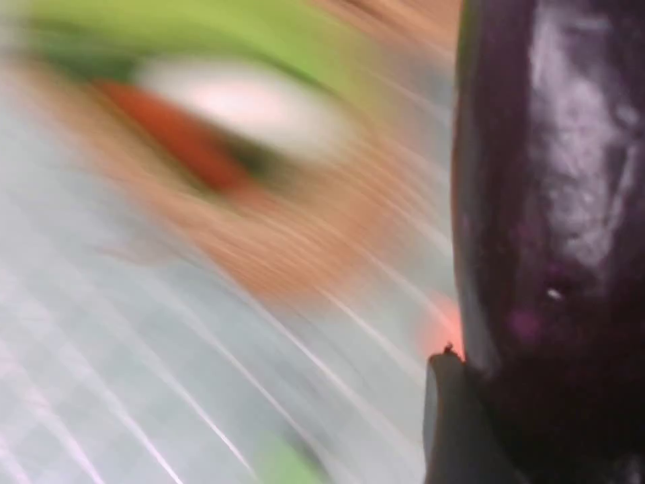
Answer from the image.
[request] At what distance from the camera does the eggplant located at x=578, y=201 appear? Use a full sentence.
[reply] The eggplant located at x=578, y=201 lies at roughly 82 millimeters from the camera.
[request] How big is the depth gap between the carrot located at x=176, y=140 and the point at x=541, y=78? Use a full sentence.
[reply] Taking the point at x=541, y=78 as the reference, the carrot located at x=176, y=140 is farther away by 341 millimeters.
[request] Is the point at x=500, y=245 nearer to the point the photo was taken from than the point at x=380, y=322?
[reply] yes
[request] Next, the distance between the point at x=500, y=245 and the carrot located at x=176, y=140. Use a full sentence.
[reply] In the real scene, the point at x=500, y=245 and the carrot located at x=176, y=140 are separated by 362 millimeters, point to point.
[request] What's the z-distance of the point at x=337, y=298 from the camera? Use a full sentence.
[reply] As far as I can tell, the point at x=337, y=298 is 430 millimeters from the camera.
